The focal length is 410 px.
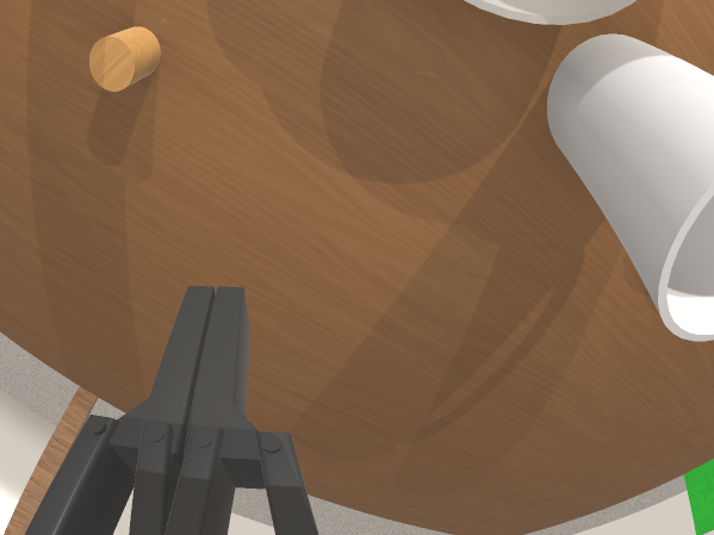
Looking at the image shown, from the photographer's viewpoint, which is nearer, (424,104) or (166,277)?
(424,104)

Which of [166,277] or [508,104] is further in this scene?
[166,277]

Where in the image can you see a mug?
[665,174]

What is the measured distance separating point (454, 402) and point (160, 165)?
11.35 inches

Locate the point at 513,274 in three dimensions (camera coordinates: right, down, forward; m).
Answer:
(0.094, 0.005, 0.239)

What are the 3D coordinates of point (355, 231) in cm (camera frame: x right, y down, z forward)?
(-0.1, -2.0, 23.1)

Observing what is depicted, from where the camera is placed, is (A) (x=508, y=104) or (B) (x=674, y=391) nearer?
(A) (x=508, y=104)

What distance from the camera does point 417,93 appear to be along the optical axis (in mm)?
176

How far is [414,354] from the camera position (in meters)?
0.296

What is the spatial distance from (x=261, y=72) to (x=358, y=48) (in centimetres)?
4.7

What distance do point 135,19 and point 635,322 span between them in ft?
1.201

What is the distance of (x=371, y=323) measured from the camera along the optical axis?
0.279 meters

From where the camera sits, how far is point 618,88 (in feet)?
0.373

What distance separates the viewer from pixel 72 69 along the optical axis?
176mm

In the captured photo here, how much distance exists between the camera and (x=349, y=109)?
0.606ft

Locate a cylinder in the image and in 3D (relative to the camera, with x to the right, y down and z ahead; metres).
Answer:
(124, 57), at (-0.104, -0.095, 0.149)

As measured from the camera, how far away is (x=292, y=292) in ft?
0.880

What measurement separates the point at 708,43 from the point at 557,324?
20.1cm

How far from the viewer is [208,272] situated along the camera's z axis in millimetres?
266
